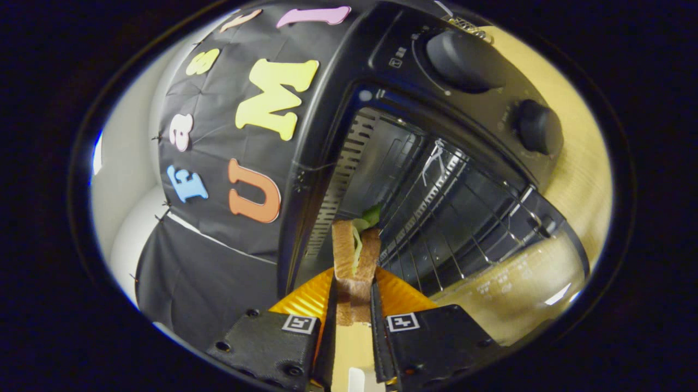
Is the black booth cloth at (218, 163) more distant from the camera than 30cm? yes
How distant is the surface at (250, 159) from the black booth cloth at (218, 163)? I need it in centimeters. approx. 21.9cm
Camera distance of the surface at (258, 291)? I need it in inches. approx. 30.6in
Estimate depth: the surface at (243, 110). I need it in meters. approx. 0.508m
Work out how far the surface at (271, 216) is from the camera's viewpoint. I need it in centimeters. approx. 73.0cm
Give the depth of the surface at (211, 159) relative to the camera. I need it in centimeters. approx. 63.0cm
